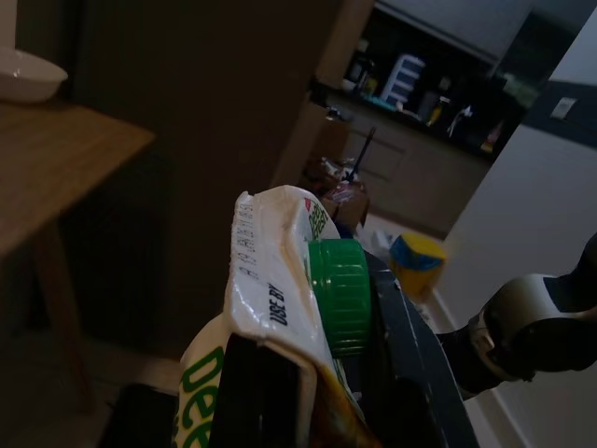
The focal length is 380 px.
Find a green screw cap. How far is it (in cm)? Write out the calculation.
Position in the image: (340, 295)
Endpoints: (335, 240), (348, 356)
Apparent size = sqrt((348 - 335)**2 + (356 - 240)**2) = 117 px
Actual size ~ 2.5 cm
Depth = focal length * actual size / apparent size = 380 * 2.5 / 117 = 8.1 cm
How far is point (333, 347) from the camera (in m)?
0.08
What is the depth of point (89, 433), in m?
0.94
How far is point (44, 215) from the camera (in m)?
0.43
